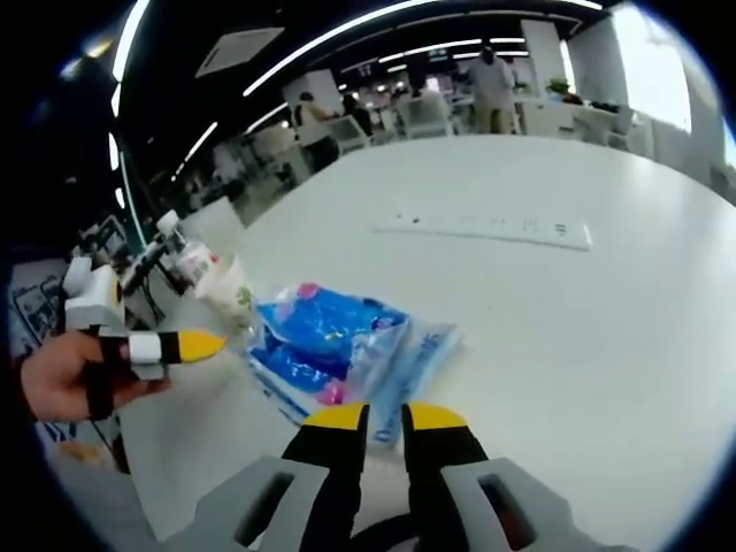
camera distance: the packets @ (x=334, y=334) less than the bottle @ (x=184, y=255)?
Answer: Yes
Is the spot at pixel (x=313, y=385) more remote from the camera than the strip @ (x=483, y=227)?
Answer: No
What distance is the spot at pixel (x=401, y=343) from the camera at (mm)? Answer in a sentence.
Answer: In camera coordinates, the spot at pixel (x=401, y=343) has a depth of 177 mm.
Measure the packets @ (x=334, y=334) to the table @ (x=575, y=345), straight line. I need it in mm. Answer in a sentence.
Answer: The segment joining the packets @ (x=334, y=334) and the table @ (x=575, y=345) has a length of 198 mm.
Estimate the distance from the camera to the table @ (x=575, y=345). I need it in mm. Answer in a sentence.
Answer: The depth of the table @ (x=575, y=345) is 143 mm.
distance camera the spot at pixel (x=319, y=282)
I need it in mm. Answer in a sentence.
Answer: The spot at pixel (x=319, y=282) appears at a camera distance of 301 mm.
